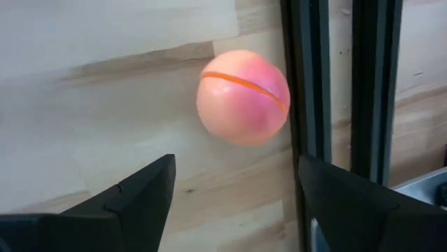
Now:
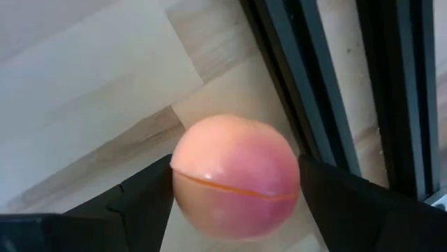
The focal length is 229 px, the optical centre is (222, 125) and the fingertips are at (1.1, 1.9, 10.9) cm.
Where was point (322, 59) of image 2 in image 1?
[323, 48]
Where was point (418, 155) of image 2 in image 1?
[375, 154]
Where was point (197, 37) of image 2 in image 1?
[244, 1]
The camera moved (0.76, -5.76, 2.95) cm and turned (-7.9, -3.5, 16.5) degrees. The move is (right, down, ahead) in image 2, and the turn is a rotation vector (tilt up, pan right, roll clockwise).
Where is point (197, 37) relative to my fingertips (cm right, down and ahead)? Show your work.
Same point in image 1: (244, 1)
Lens distortion: small
Without the rotation = (244, 1) rotated by (7.9, 3.5, -16.5) degrees = (216, -47)
Parallax in y = -47 - 37 = -84 px
Pixels from centre = -47 - 125 = -172 px
Depth = (focal length * move down - pixels from centre * move ahead) / parallax = (229 * (-5.76) - (-172) * 2.95) / (-84) = (-1319.04 - (-507.4)) / (-84) = -811.64 / (-84) = 9.7 cm
Right of the camera = (x - centre x) * depth / focal length = (197 - 222) * 9.7 / 229 = -1.1 cm
Down from the camera = (y - centre y) * depth / focal length = (37 - 125) * 9.7 / 229 = -3.7 cm
From the fingertips = (right, down, depth) - fingertips = (-1.1, -3.7, 9.7) - (1.1, 1.9, 10.9) = (-2.2, -5.6, -1.2) cm
Between the fingers? no
